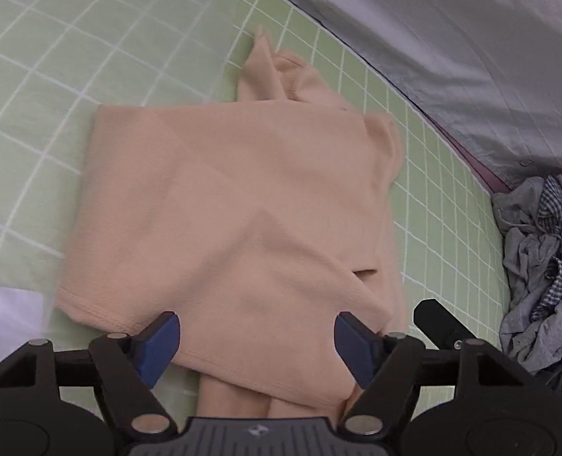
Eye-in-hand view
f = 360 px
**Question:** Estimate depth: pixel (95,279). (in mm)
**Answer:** 142 mm.

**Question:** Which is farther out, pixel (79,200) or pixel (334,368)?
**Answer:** Pixel (334,368).

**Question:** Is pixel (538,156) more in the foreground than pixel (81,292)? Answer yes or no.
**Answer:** No.

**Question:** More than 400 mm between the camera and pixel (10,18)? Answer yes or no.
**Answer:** No.

